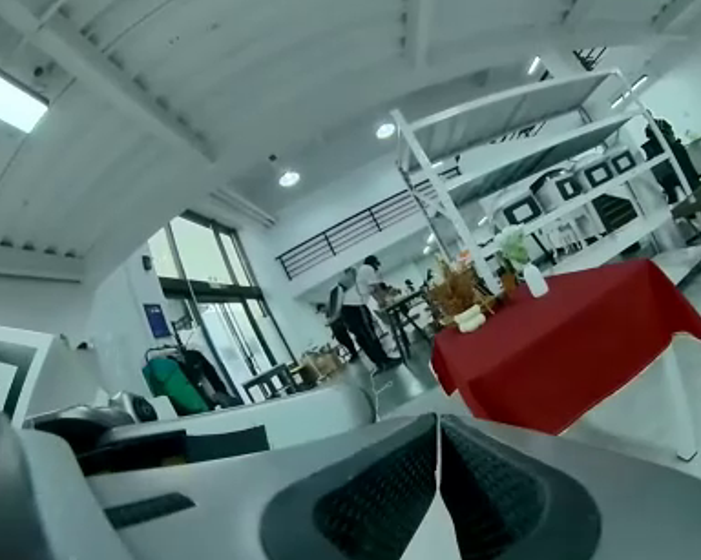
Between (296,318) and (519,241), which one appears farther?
(296,318)

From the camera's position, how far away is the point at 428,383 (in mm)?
2068

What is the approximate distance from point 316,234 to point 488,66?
5.071 meters

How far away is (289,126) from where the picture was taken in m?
2.331

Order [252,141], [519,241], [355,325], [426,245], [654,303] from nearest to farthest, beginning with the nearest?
1. [654,303]
2. [519,241]
3. [252,141]
4. [355,325]
5. [426,245]

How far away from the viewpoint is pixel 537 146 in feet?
4.310

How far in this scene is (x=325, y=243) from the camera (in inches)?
256.86

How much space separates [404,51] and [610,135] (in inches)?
79.52

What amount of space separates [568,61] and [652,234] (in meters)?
1.993

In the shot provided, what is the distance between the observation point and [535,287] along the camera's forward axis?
0.815 m

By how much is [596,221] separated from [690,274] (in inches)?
101.53

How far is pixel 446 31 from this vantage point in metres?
1.828

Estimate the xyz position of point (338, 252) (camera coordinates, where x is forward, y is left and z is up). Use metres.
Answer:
(6.430, 0.277, 0.619)

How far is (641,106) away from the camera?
114.1 centimetres

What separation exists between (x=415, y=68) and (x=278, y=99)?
1.182 m

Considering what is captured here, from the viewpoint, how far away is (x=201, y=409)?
2.880 meters

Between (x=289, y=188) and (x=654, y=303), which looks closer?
(x=654, y=303)

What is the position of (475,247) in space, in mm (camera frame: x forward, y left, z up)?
(1329, -641, 178)

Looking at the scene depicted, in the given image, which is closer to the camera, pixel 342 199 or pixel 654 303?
pixel 654 303

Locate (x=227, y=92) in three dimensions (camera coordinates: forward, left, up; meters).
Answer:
(1.897, 1.001, 1.367)

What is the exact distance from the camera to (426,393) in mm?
1916

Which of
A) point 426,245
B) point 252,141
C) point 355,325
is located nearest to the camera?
point 252,141

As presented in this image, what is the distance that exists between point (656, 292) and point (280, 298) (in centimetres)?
678.5
